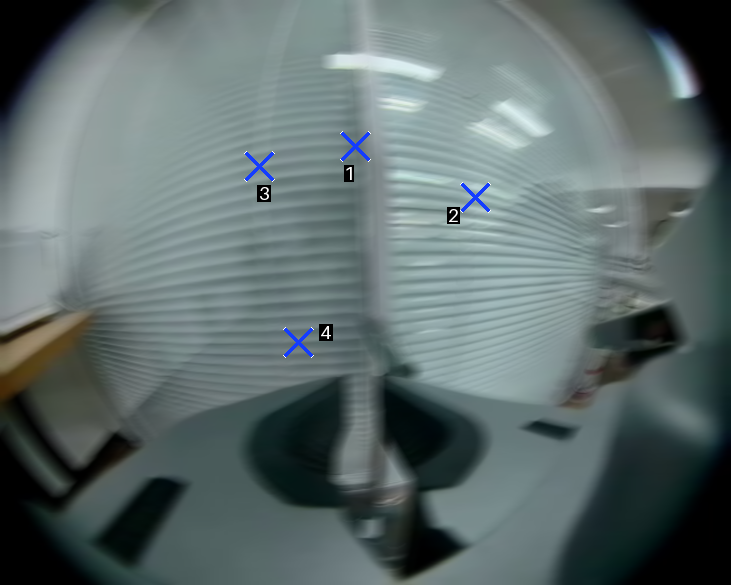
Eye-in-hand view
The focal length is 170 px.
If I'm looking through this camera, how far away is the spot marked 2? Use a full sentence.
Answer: The camera sees the spot marked 2 at a depth of 0.242 m.
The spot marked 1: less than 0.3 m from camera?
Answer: Yes
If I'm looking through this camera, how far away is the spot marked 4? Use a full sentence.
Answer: The spot marked 4 sits 0.251 m from the camera.
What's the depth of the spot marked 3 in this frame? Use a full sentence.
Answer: The depth at the spot marked 3 is 0.183 m.
